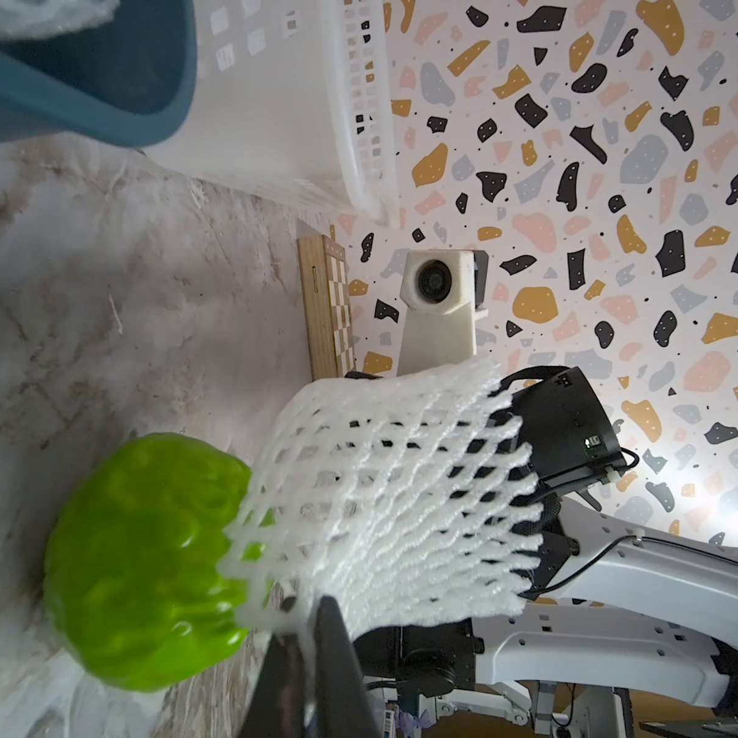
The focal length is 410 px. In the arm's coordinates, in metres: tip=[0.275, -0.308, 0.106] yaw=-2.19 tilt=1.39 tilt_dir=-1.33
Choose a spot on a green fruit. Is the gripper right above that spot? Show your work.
Green fruit: at (140, 603)
Going straight down, the gripper lands at: (119, 611)
Offset right in the image: about 0.002 m
Offset up in the image: about 0.002 m
Image right, in the arm's axes = (cos(yaw), sin(yaw)) = (cos(-2.19), sin(-2.19)) = (-0.580, -0.814)
Image up, in the arm's axes = (-sin(yaw), cos(yaw)) = (0.814, -0.580)
Move = offset right * image right + offset up * image up = 0.002 * (-0.580, -0.814) + 0.002 * (0.814, -0.580) = (0.000, -0.003) m
Target = tip + move = (0.275, -0.308) + (0.000, -0.003) = (0.275, -0.311) m
Length of the move = sqrt(0.000^2 + (-0.003)^2) = 0.003 m
Lined up (within 0.02 m)? 0.003 < 0.02, so yes
